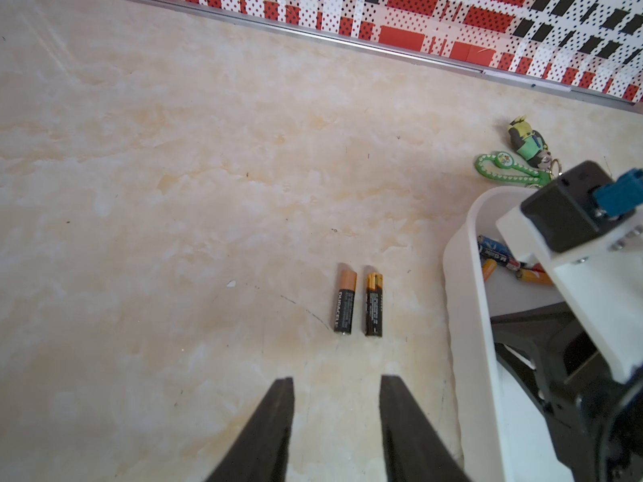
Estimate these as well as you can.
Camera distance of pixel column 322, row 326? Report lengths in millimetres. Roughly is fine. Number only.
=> 222
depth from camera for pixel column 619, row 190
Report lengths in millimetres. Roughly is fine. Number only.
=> 113
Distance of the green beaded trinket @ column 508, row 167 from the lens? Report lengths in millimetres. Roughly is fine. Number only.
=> 306
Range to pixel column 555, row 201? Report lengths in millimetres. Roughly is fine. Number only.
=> 127
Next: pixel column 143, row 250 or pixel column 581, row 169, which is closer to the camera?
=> pixel column 581, row 169
